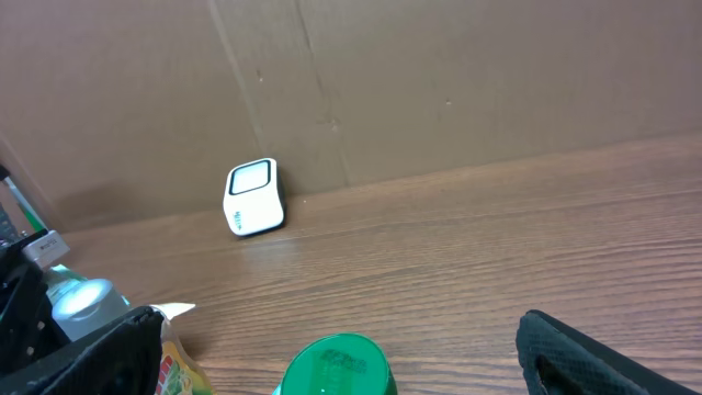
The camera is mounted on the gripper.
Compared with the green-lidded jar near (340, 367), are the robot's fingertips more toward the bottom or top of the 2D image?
top
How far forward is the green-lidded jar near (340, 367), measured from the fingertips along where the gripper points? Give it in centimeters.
approximately 8 centimeters
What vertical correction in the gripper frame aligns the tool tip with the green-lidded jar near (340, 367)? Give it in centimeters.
down by 11 centimeters
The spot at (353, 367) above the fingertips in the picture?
no
